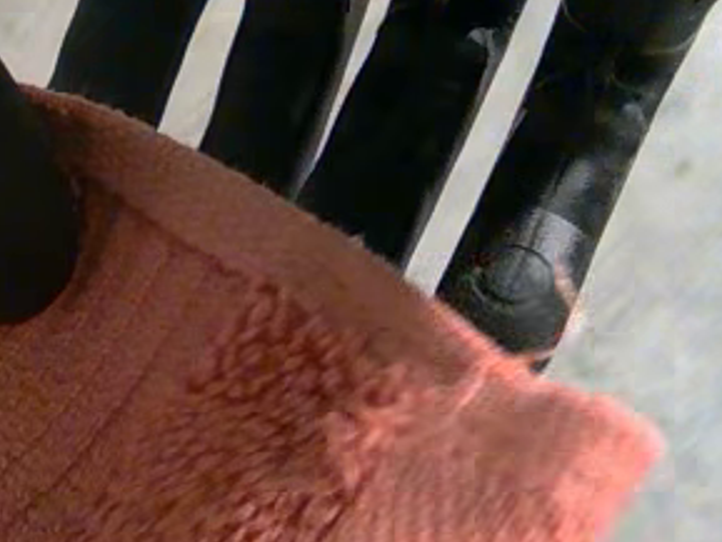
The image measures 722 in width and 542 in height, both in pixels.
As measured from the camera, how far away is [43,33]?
0.73 meters

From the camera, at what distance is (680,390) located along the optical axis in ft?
2.27

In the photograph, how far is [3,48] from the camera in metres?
0.72

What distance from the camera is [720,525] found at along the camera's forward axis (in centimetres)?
66.5
